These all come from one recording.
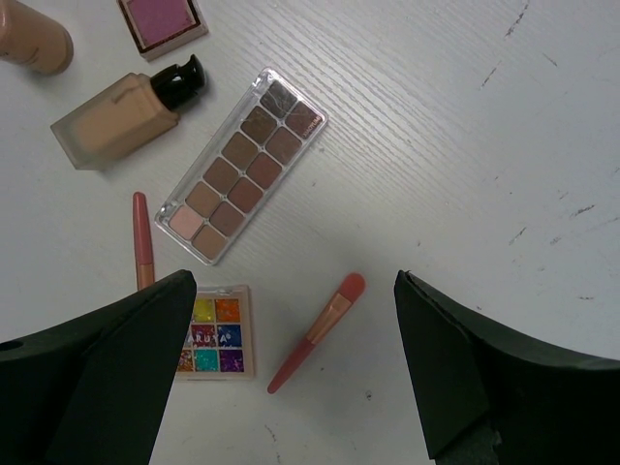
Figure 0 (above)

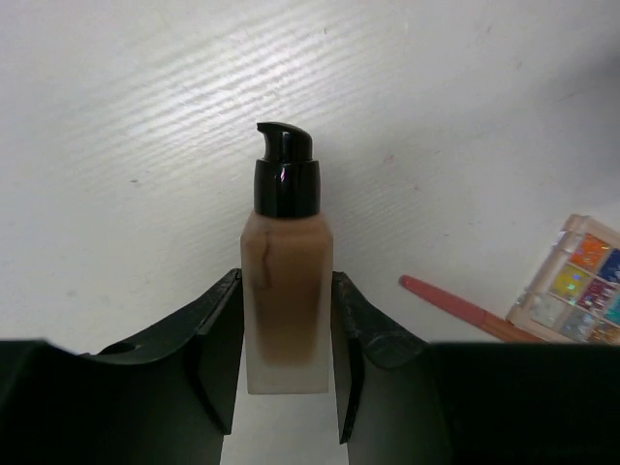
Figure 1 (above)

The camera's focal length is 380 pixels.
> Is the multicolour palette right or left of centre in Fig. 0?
Left
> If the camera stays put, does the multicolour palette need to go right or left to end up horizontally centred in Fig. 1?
Left
